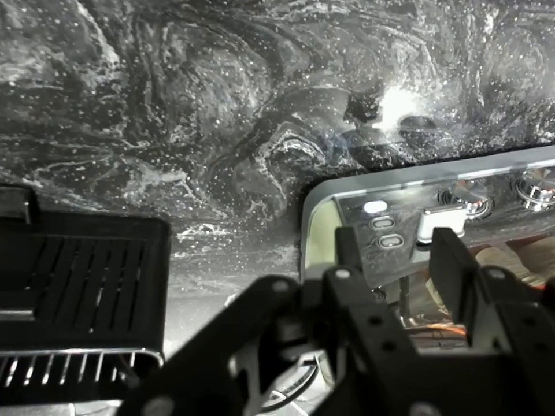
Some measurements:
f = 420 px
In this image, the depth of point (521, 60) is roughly 285 mm.
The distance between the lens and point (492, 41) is 273 mm.
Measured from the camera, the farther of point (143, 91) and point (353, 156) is point (353, 156).
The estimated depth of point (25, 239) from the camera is 290 mm.
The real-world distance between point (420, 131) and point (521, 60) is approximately 83 mm.
